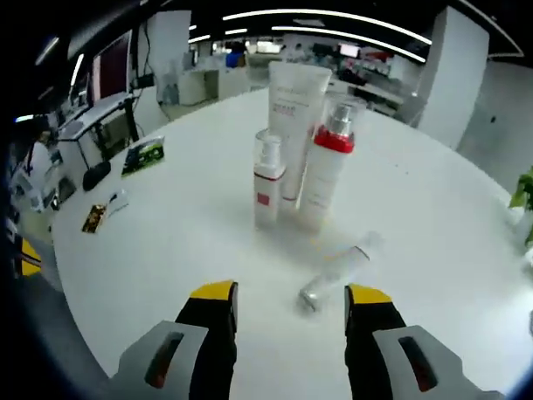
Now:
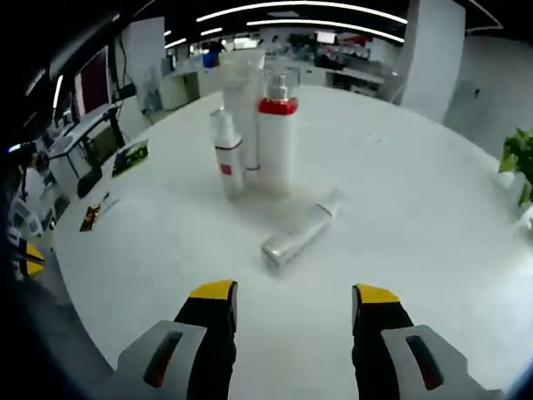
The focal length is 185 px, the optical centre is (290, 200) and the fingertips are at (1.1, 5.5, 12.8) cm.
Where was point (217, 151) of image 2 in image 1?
[255, 178]
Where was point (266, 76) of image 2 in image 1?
[328, 104]
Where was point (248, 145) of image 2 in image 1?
[291, 175]
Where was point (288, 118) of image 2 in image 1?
[345, 156]
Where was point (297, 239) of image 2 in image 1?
[334, 283]
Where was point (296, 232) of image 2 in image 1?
[335, 277]
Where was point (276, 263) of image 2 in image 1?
[313, 307]
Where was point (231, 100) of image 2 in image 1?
[279, 123]
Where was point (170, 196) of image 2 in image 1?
[189, 212]
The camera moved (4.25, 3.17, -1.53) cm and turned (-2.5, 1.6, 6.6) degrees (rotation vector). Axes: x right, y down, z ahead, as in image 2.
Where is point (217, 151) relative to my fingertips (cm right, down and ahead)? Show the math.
Same point in image 1: (255, 178)
Lens distortion: too large to triangulate
Depth: about 19.8 cm
Right of the camera: about -8.6 cm
Down from the camera: about -5.7 cm
From the fingertips = (right, down, depth) - fingertips = (-8.6, -5.7, 19.8) - (1.1, 5.5, 12.8) = (-9.7, -11.2, 7.0) cm
Would the fingertips close on that exact spot? no
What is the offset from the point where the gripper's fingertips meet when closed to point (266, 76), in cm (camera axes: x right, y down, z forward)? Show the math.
Same point in image 1: (328, 104)
Lens distortion: too large to triangulate
Depth: about 16.0 cm
Right of the camera: about -2.6 cm
Down from the camera: about -13.0 cm
From the fingertips = (right, down, depth) - fingertips = (-2.6, -13.0, 16.0) - (1.1, 5.5, 12.8) = (-3.7, -18.5, 3.2) cm
Would the fingertips close on that exact spot? no
